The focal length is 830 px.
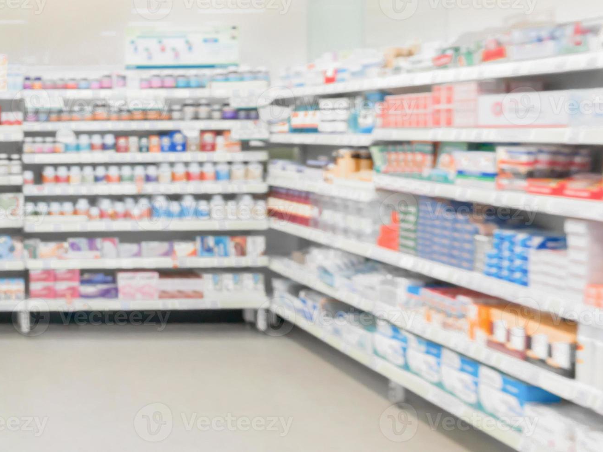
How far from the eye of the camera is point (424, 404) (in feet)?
15.9

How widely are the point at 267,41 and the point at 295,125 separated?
4.88 feet

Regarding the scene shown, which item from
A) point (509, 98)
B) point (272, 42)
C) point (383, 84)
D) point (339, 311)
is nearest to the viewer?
point (509, 98)

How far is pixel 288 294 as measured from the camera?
20.9 ft

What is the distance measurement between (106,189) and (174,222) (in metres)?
0.58

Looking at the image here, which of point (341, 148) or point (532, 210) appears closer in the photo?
point (532, 210)

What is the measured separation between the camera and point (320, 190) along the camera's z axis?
5.55 m

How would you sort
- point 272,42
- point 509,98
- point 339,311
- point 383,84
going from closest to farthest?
point 509,98, point 383,84, point 339,311, point 272,42

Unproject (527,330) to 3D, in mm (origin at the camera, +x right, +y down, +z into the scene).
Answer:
(982, 454, 3618)

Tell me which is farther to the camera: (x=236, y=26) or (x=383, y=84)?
(x=236, y=26)

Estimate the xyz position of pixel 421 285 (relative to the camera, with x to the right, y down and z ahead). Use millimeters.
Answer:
(665, 329, 4624)

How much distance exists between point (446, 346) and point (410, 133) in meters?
1.15

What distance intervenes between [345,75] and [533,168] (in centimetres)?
206

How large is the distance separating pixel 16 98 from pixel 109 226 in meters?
1.22

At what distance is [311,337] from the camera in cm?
647

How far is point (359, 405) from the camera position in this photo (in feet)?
15.9

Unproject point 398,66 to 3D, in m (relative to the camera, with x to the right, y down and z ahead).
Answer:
(0.54, -0.89, 4.66)

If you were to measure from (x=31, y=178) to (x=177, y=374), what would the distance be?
210 centimetres

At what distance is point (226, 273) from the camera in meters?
6.65

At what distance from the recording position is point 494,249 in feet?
12.6

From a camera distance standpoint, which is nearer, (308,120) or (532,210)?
(532,210)

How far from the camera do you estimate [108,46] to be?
7.04 meters

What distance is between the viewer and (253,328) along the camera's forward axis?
6.80 m
